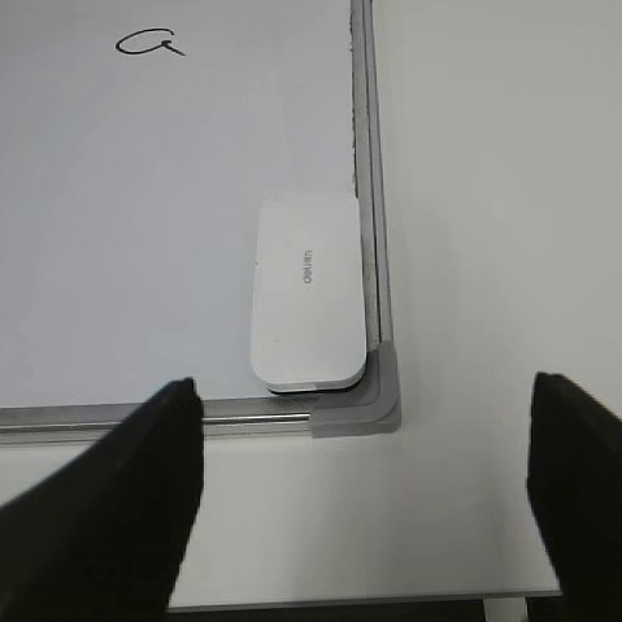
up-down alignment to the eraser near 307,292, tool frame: 71mm down
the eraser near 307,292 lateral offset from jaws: 27mm to the left
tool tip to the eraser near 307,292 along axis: 213mm
